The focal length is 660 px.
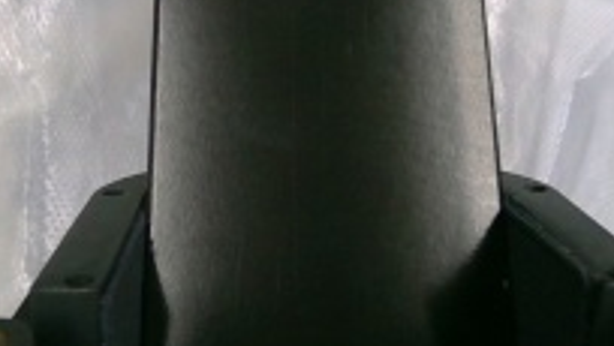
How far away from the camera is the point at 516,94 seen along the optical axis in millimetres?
168

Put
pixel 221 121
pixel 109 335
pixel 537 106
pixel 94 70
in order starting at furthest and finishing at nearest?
pixel 537 106 → pixel 94 70 → pixel 221 121 → pixel 109 335

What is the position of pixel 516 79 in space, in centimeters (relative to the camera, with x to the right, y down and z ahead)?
(5.2, -2.4, 16.9)

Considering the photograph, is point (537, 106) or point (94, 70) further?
point (537, 106)

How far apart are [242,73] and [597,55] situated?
12.1 cm

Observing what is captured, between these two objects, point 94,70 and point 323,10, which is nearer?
point 323,10

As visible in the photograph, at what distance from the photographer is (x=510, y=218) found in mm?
89

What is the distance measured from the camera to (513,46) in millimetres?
171

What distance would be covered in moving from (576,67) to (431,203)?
0.104 meters

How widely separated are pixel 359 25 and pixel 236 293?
42 mm

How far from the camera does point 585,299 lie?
0.072 meters

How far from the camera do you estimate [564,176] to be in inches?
6.76

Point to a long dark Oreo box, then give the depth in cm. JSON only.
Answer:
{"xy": [320, 97], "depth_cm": 9.3}

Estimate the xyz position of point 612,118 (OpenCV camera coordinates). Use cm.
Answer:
(8.0, -1.4, 17.8)

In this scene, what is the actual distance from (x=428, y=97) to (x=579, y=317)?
0.036 metres

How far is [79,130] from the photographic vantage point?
14.2 cm

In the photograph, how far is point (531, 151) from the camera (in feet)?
0.554

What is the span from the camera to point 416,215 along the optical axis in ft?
0.296
